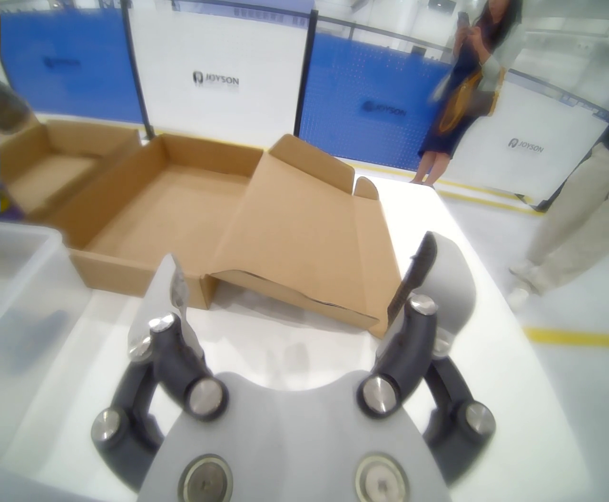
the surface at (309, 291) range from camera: 27.8 centimeters
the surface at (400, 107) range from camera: 198.9 centimeters
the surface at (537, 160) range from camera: 227.1 centimeters
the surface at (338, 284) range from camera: 30.8 centimeters
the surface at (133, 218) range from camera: 36.8 centimeters
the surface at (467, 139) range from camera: 220.6 centimeters
